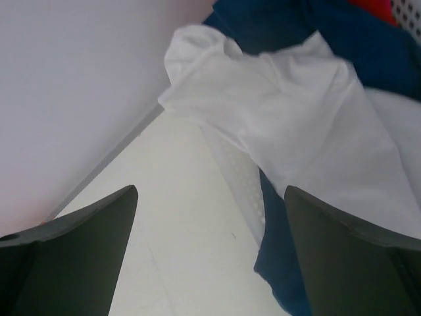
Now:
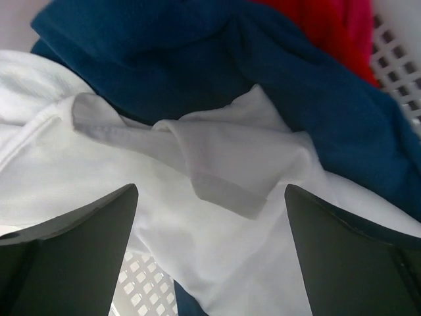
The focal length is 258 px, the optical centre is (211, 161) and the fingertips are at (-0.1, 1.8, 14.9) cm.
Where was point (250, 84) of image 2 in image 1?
[313, 30]
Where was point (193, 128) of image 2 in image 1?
[280, 58]
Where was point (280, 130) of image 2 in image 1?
[331, 58]
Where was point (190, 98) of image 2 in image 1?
[279, 39]
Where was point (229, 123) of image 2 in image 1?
[300, 54]
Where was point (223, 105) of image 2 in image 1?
[297, 43]
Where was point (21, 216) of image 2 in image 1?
[184, 111]
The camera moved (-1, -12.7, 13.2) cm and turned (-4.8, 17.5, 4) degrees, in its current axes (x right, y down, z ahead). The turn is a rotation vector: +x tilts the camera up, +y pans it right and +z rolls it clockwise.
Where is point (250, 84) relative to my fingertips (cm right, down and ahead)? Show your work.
In image 1: (313, 30)
Lens distortion: small
Without the rotation = (313, 30) rotated by (4.8, -17.5, -4) degrees = (222, 7)
Parallax in y = 7 - 84 = -77 px
Pixels from centre = 7 - 161 = -154 px
Depth = (focal length · move down - pixels from centre · move ahead) / parallax = (258 · (-12.7) - (-154) · 13.2) / (-77) = (-3276.6 - (-2032.8)) / (-77) = -1243.8 / (-77) = 16.2 cm
Right of the camera = (x - centre x) · depth / focal length = (250 - 211) · 16.2 / 258 = 2.4 cm
Down from the camera = (y - centre y) · depth / focal length = (84 - 161) · 16.2 / 258 = -4.8 cm
From the fingertips = (right, down, depth) - fingertips = (2.4, -4.8, 16.2) - (-0.1, 1.8, 14.9) = (2.5, -6.6, 1.3) cm
Between the fingers? no
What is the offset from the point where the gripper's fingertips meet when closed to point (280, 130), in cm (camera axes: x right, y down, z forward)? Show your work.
In image 1: (331, 58)
Lens distortion: small
Without the rotation = (331, 58) rotated by (4.8, -17.5, -4) degrees = (240, 37)
Parallax in y = 37 - 130 = -93 px
Pixels from centre = 37 - 161 = -124 px
Depth = (focal length · move down - pixels from centre · move ahead) / parallax = (258 · (-12.7) - (-124) · 13.2) / (-93) = (-3276.6 - (-1636.8)) / (-93) = -1639.8 / (-93) = 17.6 cm
Right of the camera = (x - centre x) · depth / focal length = (280 - 211) · 17.6 / 258 = 4.7 cm
Down from the camera = (y - centre y) · depth / focal length = (130 - 161) · 17.6 / 258 = -2.1 cm
From the fingertips = (right, down, depth) - fingertips = (4.7, -2.1, 17.6) - (-0.1, 1.8, 14.9) = (4.8, -3.9, 2.7) cm
Between the fingers? no
